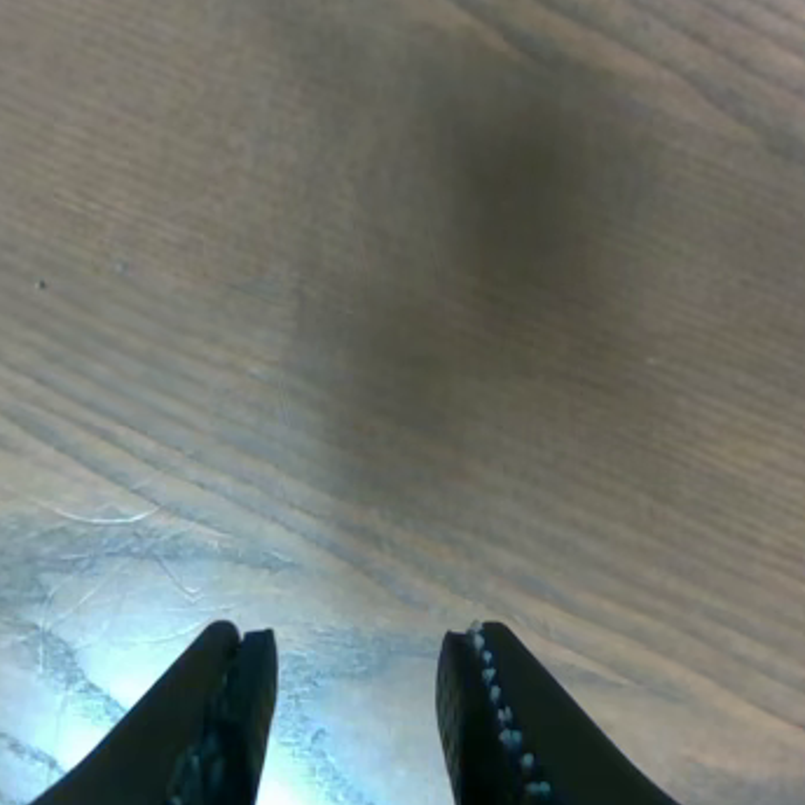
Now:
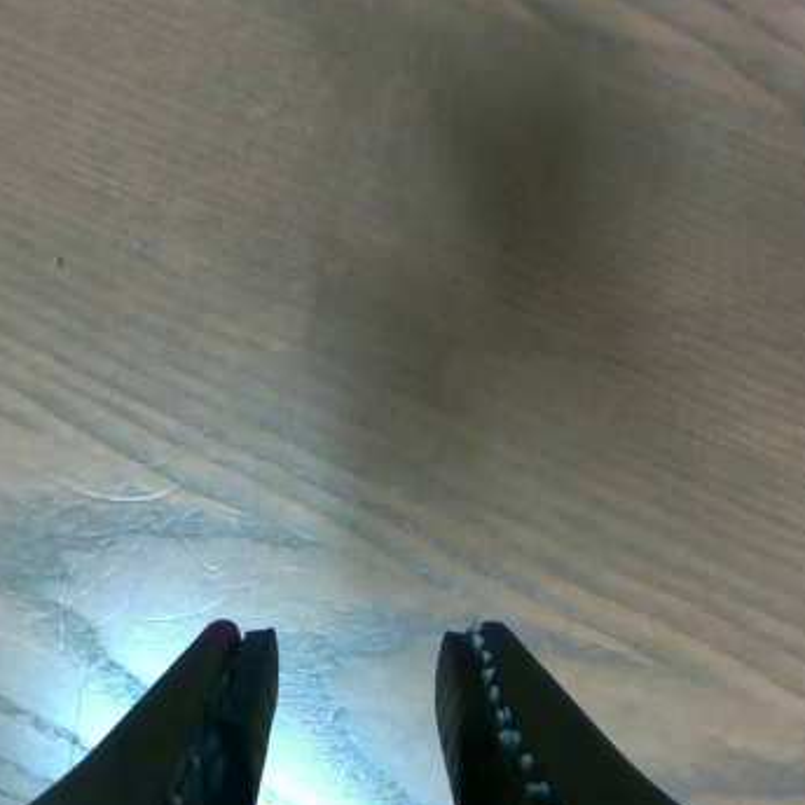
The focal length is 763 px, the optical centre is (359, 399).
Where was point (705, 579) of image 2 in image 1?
[680, 599]
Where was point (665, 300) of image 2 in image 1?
[639, 324]
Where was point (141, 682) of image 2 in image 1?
[120, 704]
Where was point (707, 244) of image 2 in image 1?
[680, 270]
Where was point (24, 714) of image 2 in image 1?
[1, 738]
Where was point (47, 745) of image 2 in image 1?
[24, 769]
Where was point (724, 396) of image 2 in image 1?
[697, 419]
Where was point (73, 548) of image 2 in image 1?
[53, 571]
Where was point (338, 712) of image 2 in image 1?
[316, 734]
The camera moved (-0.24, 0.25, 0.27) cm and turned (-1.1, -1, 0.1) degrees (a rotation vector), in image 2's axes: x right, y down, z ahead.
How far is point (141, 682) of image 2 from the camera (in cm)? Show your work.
Match in image 1: (120, 704)
Lens distortion: small
Without the rotation = (120, 704) rotated by (1.1, 1, -0.1) degrees = (137, 686)
Parallax in x = 137 − 141 = -4 px, too small to triangulate
Depth by eye ≈ 22.1 cm
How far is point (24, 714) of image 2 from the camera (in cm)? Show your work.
Match in image 1: (1, 738)
Lens distortion: small
Without the rotation = (1, 738) rotated by (1.1, 1, -0.1) degrees = (21, 719)
Parallax in y = 719 − 714 = 5 px, too small to triangulate
Depth by eye ≈ 21.9 cm
